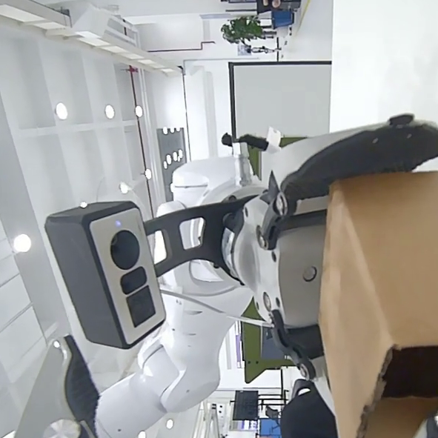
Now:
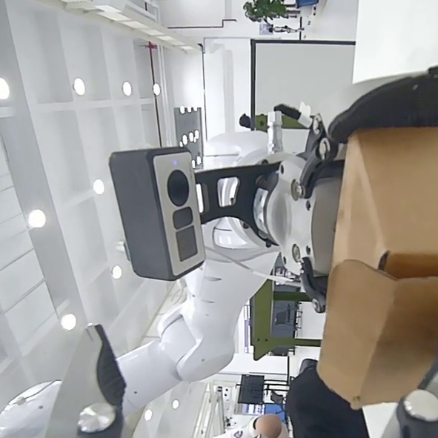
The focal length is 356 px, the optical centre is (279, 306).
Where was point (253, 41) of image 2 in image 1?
[231, 64]
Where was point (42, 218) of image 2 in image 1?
[27, 242]
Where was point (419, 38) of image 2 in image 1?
[400, 61]
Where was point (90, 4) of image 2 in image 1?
[70, 31]
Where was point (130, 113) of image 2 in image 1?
[113, 135]
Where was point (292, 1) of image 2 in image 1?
[268, 23]
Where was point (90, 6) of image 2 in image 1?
[69, 32]
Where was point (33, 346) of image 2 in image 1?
[21, 373]
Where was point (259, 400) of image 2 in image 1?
[254, 416]
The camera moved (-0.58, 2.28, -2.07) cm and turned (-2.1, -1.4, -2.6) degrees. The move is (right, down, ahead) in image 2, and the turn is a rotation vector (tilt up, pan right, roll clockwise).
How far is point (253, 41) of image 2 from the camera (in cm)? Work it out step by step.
In image 1: (231, 64)
Lens distortion: too large to triangulate
Estimated depth: about 137.3 cm
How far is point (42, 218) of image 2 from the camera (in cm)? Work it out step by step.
In image 1: (27, 242)
Lens distortion: too large to triangulate
Estimated depth: about 459.4 cm
